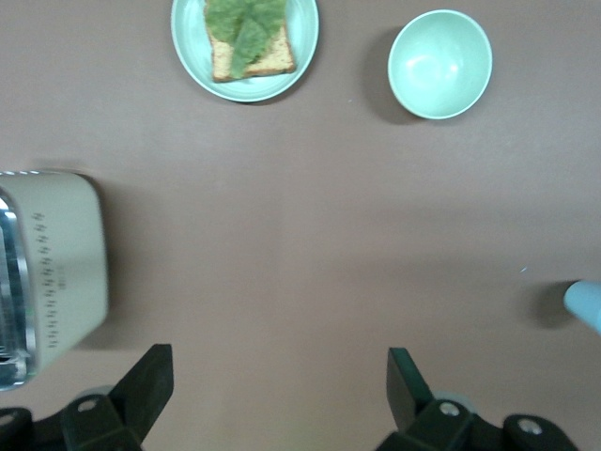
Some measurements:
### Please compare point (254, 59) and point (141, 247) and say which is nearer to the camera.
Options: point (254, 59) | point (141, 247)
point (254, 59)

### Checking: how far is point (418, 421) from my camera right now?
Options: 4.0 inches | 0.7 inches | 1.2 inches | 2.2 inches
4.0 inches

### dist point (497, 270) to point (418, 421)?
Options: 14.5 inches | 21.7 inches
21.7 inches

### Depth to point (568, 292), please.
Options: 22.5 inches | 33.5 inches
22.5 inches

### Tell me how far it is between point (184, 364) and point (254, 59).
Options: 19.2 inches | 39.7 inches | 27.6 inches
19.2 inches

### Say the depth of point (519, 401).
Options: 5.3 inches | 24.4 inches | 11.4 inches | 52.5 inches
24.4 inches

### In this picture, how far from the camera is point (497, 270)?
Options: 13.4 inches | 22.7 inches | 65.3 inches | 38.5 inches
22.7 inches

